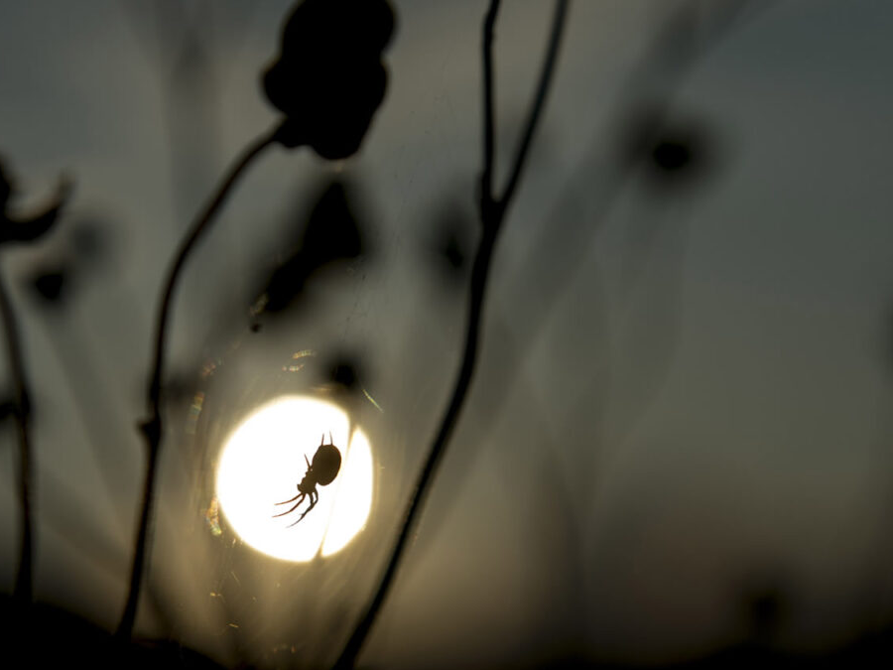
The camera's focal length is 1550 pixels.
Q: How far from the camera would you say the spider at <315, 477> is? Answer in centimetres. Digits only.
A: 24.1
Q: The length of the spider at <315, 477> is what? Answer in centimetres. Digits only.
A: 1.5
